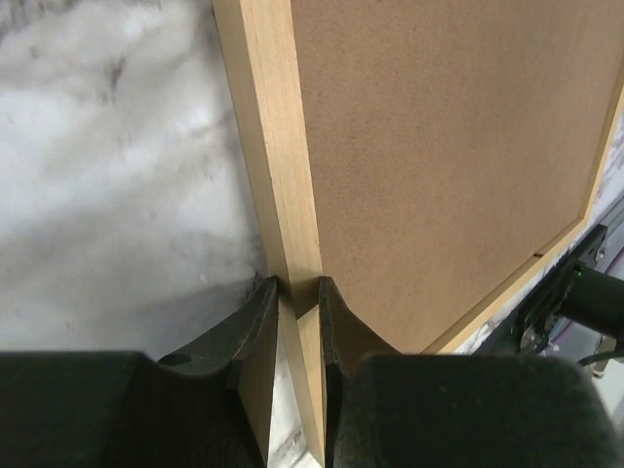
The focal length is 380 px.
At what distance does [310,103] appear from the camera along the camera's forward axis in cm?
12.9

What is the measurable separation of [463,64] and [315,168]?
0.310ft

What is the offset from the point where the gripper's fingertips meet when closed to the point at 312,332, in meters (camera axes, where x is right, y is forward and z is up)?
(0.006, 0.008, -0.020)

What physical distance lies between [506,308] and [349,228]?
255mm

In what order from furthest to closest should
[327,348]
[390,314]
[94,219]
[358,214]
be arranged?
[390,314] > [358,214] > [94,219] > [327,348]

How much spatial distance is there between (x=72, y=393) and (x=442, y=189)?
194 millimetres

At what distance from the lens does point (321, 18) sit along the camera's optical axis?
12.1 centimetres

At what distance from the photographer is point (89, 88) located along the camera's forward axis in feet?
0.305

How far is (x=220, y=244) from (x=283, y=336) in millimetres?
56

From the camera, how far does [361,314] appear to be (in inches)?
7.63

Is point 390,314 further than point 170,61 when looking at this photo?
Yes

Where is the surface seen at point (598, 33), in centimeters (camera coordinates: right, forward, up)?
(19.4, 26.0, 14.1)

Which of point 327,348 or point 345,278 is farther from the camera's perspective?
point 345,278

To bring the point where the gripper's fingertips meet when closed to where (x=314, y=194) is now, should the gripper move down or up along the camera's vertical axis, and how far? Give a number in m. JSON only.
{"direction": "up", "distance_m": 0.036}

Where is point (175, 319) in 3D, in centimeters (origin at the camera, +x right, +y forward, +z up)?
(-4.8, 13.1, -2.8)

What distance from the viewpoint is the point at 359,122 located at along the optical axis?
0.147 metres

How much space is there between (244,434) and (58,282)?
72mm

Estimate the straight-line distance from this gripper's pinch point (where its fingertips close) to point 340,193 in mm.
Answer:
41

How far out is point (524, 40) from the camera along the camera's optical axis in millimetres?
202

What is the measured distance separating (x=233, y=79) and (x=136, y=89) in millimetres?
27

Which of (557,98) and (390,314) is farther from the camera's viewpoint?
(557,98)

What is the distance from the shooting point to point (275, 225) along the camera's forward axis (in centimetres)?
12.9

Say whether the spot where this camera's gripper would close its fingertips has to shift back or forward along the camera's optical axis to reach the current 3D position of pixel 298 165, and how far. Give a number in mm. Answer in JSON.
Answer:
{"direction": "back", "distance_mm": 25}

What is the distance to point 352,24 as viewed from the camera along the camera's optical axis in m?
0.129

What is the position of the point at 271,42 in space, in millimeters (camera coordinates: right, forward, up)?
(-12, 104, 54)

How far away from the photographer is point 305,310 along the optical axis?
0.150m

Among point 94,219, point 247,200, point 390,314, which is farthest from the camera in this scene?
point 390,314
